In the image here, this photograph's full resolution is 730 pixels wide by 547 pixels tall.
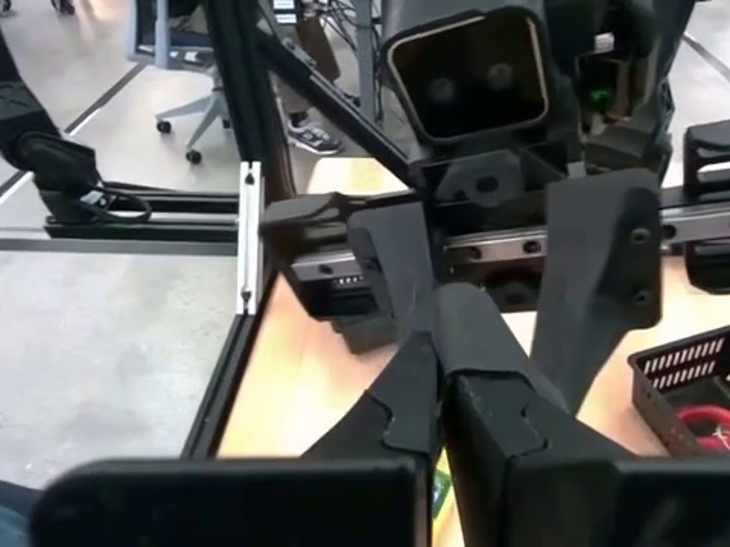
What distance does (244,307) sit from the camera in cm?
49.6

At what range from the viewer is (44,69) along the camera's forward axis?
3.224 m

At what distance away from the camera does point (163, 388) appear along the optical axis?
4.593 ft

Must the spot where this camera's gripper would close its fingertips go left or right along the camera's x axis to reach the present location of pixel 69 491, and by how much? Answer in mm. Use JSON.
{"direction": "left", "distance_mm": 37}

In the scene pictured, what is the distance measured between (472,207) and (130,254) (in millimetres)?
1904

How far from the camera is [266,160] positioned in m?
0.499

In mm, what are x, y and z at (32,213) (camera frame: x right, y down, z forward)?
(-1361, -247, 2093)

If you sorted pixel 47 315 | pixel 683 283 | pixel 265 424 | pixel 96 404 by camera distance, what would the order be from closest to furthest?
pixel 265 424, pixel 683 283, pixel 96 404, pixel 47 315

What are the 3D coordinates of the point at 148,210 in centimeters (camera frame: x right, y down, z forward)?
(-25.8, -7.6, 60.4)

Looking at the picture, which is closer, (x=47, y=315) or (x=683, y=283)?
(x=683, y=283)

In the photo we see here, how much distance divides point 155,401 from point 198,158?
1285 mm

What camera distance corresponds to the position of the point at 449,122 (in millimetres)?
166

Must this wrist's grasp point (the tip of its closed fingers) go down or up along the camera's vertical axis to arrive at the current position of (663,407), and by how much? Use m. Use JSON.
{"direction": "down", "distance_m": 0.078}

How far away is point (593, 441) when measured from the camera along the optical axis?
6.0 cm

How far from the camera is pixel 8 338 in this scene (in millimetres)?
1590

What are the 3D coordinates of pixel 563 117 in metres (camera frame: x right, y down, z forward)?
(0.067, -0.052, 0.161)

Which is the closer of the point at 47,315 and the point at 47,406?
the point at 47,406

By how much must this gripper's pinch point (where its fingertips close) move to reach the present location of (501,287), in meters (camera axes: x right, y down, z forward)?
(0.033, -0.013, 0.070)

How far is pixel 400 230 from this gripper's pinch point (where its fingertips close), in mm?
59

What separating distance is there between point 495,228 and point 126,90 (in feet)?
10.819

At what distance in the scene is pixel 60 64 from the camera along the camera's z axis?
3.280m

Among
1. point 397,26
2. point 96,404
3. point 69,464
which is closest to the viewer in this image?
point 397,26

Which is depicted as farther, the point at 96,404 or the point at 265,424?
the point at 96,404

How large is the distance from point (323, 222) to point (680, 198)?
121 millimetres

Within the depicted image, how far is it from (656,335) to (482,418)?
455 millimetres

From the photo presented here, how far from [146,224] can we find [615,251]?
56.1 centimetres

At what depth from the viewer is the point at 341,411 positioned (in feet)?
1.355
